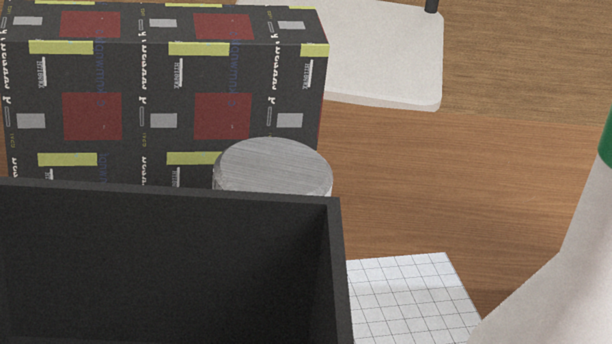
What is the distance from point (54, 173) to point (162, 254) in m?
0.149

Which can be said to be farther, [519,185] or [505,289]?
[519,185]

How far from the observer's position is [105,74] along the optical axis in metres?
0.619

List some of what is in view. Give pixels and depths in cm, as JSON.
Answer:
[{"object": "box", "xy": [154, 87], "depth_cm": 63.1}]

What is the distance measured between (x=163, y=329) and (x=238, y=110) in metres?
0.161

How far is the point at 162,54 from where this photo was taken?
618 mm

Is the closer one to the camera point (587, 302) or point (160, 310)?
point (587, 302)

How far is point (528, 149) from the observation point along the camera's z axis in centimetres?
83.3

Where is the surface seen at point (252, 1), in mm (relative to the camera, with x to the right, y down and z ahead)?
(-113, -359, 1979)

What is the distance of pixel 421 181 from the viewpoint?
777mm

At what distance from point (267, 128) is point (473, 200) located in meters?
0.197

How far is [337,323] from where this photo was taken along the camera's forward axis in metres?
0.455

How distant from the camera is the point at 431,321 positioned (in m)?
0.638

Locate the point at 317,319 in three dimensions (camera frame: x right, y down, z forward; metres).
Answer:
(0.007, 0.085, 0.542)

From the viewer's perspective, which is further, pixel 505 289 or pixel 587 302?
pixel 505 289

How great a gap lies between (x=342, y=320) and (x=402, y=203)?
300 millimetres

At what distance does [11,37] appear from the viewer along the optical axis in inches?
23.54

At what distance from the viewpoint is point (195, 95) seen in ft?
2.100
